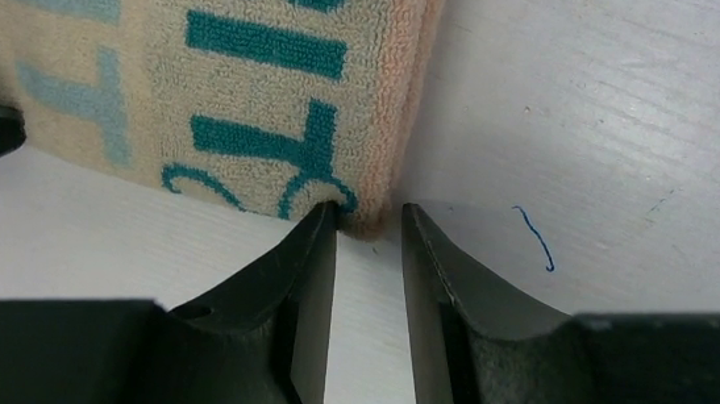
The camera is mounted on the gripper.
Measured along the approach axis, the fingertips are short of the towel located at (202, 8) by 2.3 cm.
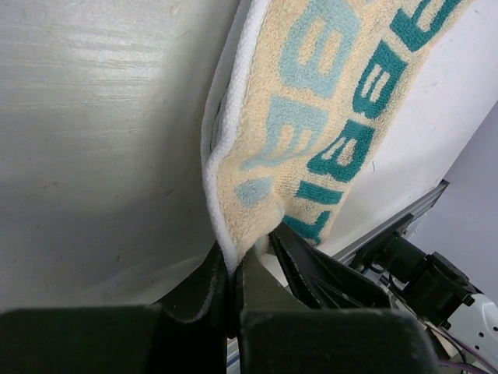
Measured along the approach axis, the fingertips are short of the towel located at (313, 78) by 3.9 cm.
